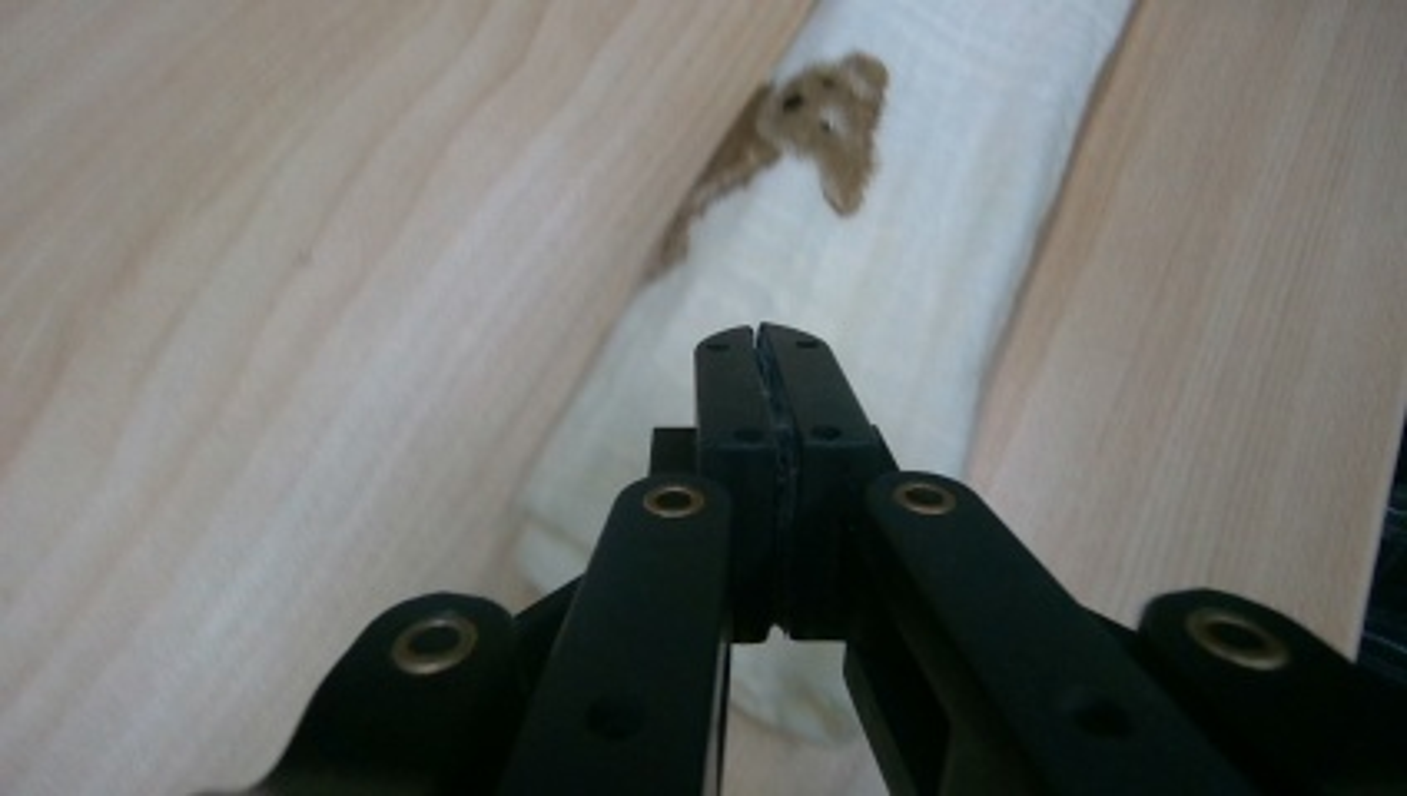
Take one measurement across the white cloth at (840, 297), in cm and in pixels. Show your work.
True size: about 7.3 cm
Edges: (705, 217), (982, 382)
Size in the image = sqrt((982 - 705)^2 + (382 - 217)^2) = 322 px
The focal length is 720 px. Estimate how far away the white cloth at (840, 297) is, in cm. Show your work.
Depth = focal length * true size / size in the image = 720 * 7.3 / 322 = 16.3 cm
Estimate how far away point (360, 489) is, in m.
0.140
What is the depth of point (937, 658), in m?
0.060
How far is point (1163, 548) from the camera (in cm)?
15.3
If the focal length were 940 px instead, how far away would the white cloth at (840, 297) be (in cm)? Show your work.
Depth = focal length * true size / size in the image = 940 * 7.3 / 322 = 21.3 cm
